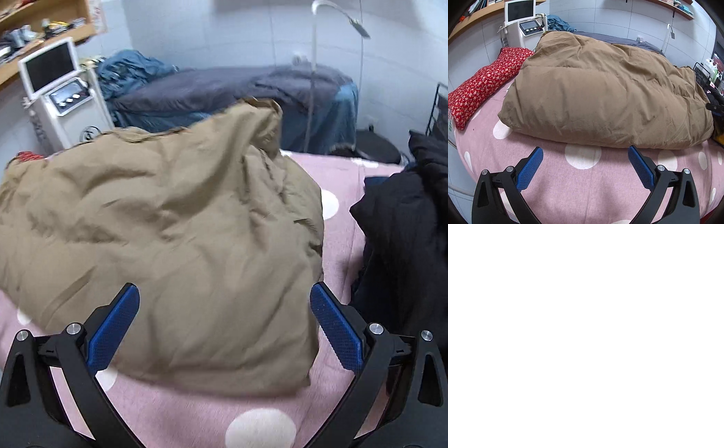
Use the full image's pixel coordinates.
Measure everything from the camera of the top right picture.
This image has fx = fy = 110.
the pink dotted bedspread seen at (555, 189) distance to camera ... 0.146m
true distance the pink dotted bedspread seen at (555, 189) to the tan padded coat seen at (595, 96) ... 0.166m
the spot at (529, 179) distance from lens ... 0.071m
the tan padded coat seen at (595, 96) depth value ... 0.134m
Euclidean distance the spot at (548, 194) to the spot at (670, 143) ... 0.233m
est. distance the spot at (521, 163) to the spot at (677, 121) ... 0.223m
